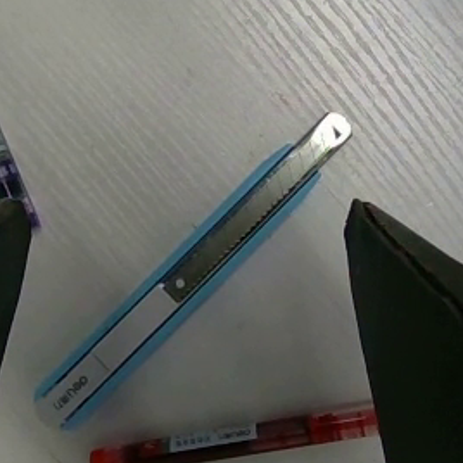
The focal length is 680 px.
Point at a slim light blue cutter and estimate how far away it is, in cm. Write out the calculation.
Location: (280, 183)
Opposite edges: (45, 420), (346, 120)
Size in pixels = sqrt((346 - 45)^2 + (420 - 120)^2) = 425 px
Actual size ≈ 14.5 cm
Distance from the camera = focal length * actual size / size in pixels = 680 * 14.5 / 425 = 23.2 cm
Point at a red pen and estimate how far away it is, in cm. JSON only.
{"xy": [304, 431], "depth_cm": 22.3}
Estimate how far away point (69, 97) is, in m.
0.24
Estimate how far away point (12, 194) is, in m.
0.23
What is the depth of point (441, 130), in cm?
22.4
